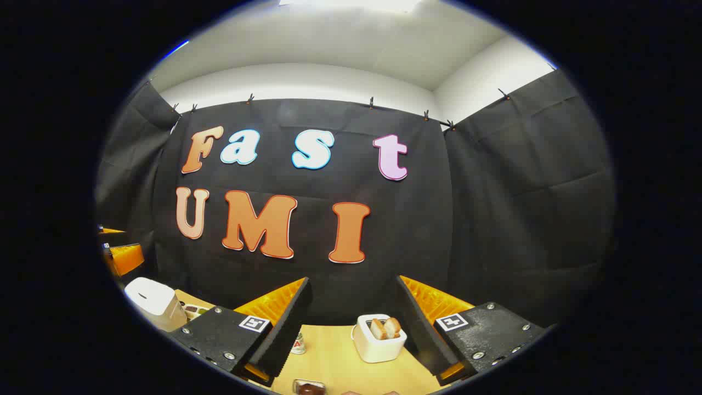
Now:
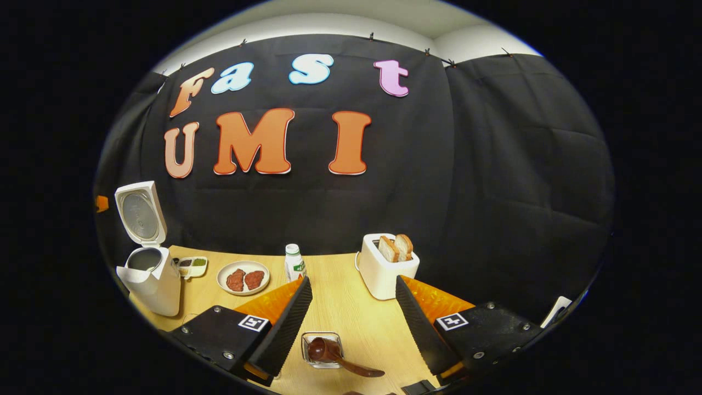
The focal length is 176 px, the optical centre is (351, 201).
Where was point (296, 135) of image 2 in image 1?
[299, 223]
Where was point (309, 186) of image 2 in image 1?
[310, 271]
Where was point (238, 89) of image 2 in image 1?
[245, 164]
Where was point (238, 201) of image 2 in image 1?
[243, 274]
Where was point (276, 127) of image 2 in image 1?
[280, 215]
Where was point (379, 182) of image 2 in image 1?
[378, 268]
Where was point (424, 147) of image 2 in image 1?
[422, 230]
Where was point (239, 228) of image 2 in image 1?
[243, 297]
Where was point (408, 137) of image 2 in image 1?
[407, 222]
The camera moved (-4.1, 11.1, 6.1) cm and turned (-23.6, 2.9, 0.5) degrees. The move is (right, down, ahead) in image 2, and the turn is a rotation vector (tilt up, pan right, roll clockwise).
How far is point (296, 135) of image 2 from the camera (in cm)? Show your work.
Same point in image 1: (299, 223)
Lens distortion: too large to triangulate
Estimated depth ≈ 64.4 cm
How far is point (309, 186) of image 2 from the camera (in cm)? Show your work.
Same point in image 1: (310, 271)
Lens distortion: too large to triangulate
Estimated depth ≈ 70.8 cm
